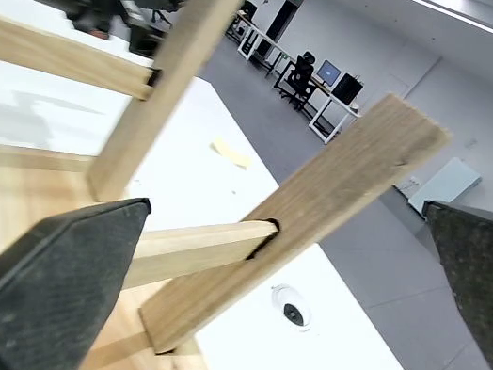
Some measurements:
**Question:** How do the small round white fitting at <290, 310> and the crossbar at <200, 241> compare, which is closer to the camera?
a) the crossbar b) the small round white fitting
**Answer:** a) the crossbar

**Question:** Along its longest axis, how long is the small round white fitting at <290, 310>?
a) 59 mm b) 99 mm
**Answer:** a) 59 mm

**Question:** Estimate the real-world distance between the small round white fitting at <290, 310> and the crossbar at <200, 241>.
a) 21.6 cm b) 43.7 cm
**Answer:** a) 21.6 cm

